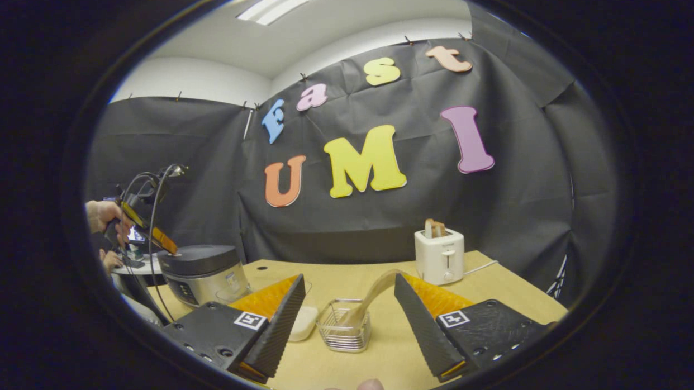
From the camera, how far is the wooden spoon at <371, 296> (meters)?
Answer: about 0.205 m
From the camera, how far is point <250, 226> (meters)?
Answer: about 1.090 m
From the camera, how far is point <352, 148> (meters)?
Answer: about 0.790 m
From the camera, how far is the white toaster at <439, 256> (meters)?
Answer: about 0.412 m
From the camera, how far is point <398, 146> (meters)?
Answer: about 0.681 m
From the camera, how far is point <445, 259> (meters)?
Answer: about 0.405 m
